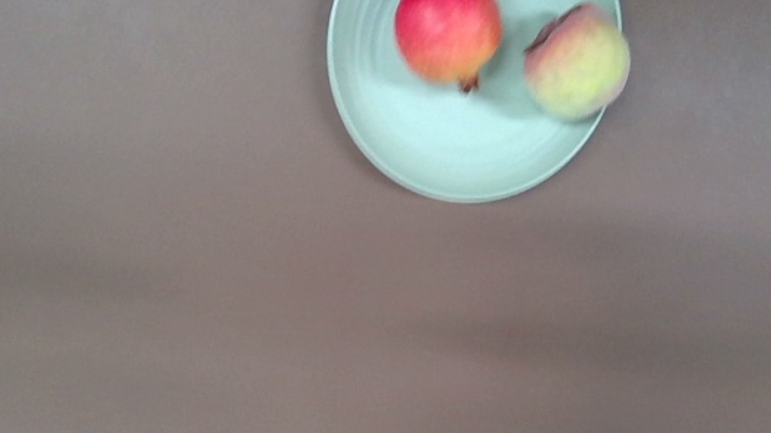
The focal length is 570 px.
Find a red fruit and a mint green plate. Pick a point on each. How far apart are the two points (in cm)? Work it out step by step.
Red fruit: at (448, 24), depth ≈ 39.2 cm
Mint green plate: at (480, 147), depth ≈ 48.1 cm
Offset across the image ≈ 7.0 cm
Depth offset = 48.1 − 39.2 = 8.9 cm
Distance = √(offset across the image² + depth offset²) = √(7.0² + 8.9²) = 11.3 cm
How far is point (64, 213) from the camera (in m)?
0.499
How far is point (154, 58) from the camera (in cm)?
45.7
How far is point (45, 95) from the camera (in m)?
0.466
